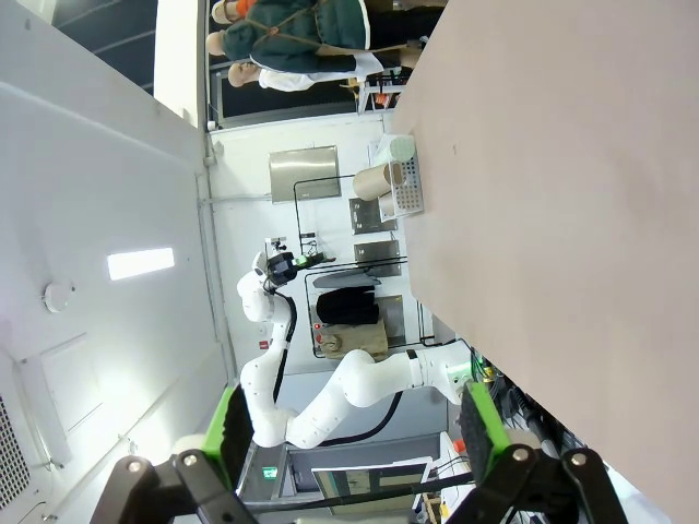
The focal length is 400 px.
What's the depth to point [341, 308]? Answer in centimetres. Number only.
427.3
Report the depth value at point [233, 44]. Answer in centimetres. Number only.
169.3
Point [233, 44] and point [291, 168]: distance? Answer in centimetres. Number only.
250.9
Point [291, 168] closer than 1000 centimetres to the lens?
Yes
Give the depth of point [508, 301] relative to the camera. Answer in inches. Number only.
20.5
